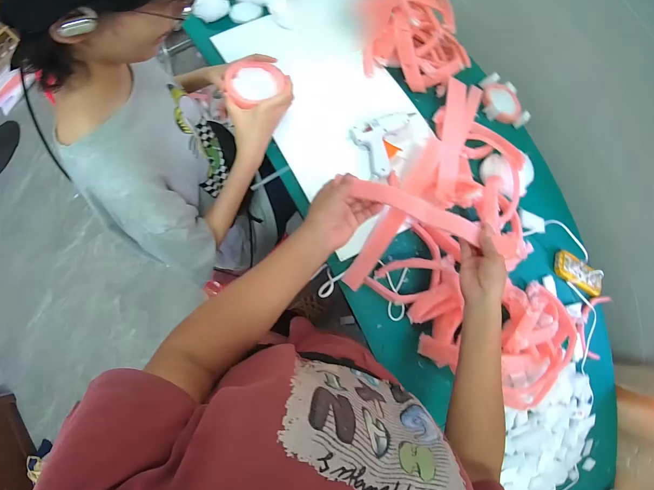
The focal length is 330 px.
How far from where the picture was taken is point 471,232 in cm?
44.5

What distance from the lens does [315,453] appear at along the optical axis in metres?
0.18

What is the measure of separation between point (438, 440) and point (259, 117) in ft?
1.53

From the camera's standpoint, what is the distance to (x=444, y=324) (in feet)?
1.75

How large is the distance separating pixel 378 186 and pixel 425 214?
0.08 metres

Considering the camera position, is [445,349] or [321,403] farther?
[445,349]

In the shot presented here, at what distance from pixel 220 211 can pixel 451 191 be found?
38.6 centimetres

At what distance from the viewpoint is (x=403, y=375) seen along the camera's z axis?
0.55m

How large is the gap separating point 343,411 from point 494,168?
57.8 cm

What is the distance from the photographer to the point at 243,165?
1.574 ft

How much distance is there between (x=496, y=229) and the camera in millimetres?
515

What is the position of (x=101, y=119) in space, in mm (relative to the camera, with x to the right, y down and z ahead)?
(-243, -151, 290)

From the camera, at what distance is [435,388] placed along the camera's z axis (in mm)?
544

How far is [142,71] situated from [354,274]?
1.525ft

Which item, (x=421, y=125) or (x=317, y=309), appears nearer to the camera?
(x=421, y=125)

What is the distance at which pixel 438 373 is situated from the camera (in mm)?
553

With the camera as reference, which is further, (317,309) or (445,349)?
(317,309)

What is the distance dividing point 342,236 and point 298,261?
0.256 ft

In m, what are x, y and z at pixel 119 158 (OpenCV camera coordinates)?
(-0.218, -0.100, 0.300)

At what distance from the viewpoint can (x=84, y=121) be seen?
0.28 meters

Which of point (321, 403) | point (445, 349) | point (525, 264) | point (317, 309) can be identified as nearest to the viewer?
point (321, 403)

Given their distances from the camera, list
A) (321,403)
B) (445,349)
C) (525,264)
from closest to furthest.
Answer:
(321,403) → (445,349) → (525,264)

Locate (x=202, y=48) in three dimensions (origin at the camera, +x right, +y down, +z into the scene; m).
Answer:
(-0.266, -0.481, 0.652)
